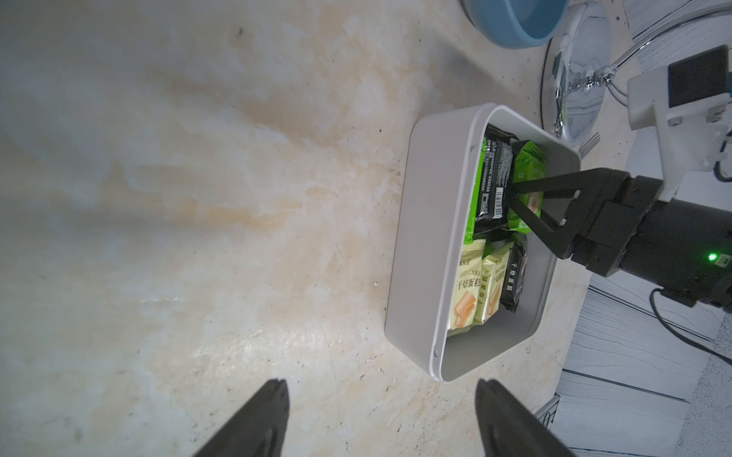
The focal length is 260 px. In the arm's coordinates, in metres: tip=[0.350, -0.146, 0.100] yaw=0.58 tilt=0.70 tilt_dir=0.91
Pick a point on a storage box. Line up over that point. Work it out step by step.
Storage box: pixel (446, 140)
Where the gripper would land: (287, 294)
Gap right in the picture ≈ 0.095 m
Gap up in the picture ≈ 0.087 m
Picture right, in the arm's axes = (cos(yaw), sin(yaw)) = (cos(0.58), sin(0.58)) = (0.836, 0.548)
Picture up, in the arm's axes = (-sin(yaw), cos(yaw)) = (-0.548, 0.836)
Move = gap right · picture right + gap up · picture up = 0.095 · (0.836, 0.548) + 0.087 · (-0.548, 0.836) = (0.032, 0.125) m
New position = tip + move = (0.350, -0.146) + (0.032, 0.125) = (0.382, -0.021) m
Length of the move = √(0.032² + 0.125²) = 0.129 m
Lined up to begin with (within 0.02 m)? 0.129 ≥ 0.02, so no
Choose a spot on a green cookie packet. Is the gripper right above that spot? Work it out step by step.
Green cookie packet: pixel (530, 168)
Where the gripper would land: (287, 294)
Gap right in the picture ≈ 0.202 m
Gap up in the picture ≈ 0.070 m
Picture right, in the arm's axes = (cos(yaw), sin(yaw)) = (cos(0.58), sin(0.58)) = (0.836, 0.548)
Picture up, in the arm's axes = (-sin(yaw), cos(yaw)) = (-0.548, 0.836)
Move = gap right · picture right + gap up · picture up = 0.202 · (0.836, 0.548) + 0.070 · (-0.548, 0.836) = (0.131, 0.169) m
New position = tip + move = (0.350, -0.146) + (0.131, 0.169) = (0.481, 0.023) m
Length of the move = √(0.131² + 0.169²) = 0.214 m
Lined up (within 0.02 m)? 0.214 ≥ 0.02, so no
